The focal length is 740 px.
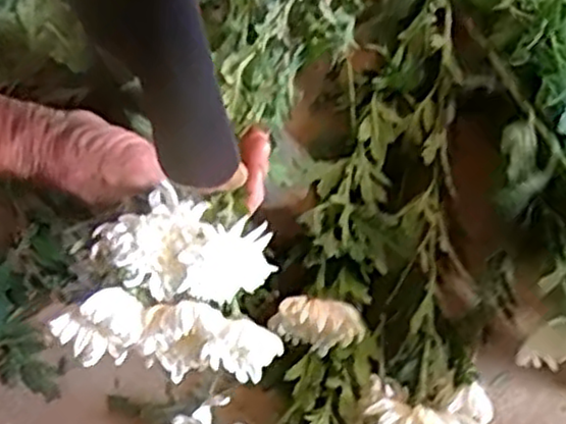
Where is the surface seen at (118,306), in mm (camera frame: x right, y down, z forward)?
(-81, 46, 366)

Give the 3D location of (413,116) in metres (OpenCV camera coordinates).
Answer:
(0.102, -0.074, 0.572)

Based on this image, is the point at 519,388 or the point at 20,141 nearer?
the point at 20,141

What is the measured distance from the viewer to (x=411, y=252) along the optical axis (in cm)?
51.0

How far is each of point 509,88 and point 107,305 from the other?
34.6cm

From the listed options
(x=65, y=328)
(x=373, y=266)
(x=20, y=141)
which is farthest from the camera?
(x=373, y=266)

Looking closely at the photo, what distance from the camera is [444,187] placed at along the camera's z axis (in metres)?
0.541

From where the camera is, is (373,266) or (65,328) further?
(373,266)

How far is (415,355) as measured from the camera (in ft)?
1.616

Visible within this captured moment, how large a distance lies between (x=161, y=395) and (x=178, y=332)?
159 mm

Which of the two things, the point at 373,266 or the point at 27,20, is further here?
the point at 27,20

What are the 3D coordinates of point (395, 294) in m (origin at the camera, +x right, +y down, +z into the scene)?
(0.078, 0.057, 0.508)

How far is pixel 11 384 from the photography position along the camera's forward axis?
513mm

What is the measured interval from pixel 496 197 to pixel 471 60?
173mm

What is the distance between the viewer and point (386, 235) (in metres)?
0.512

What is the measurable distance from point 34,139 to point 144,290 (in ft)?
0.361

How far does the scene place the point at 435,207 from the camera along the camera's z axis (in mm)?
535

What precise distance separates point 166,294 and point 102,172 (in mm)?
80

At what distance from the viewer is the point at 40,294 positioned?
539mm

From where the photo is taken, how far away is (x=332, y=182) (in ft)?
1.830

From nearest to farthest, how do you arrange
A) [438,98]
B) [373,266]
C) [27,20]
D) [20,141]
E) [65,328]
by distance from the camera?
1. [65,328]
2. [20,141]
3. [373,266]
4. [438,98]
5. [27,20]

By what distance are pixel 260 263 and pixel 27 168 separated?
144 millimetres

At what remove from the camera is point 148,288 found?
1.285 ft
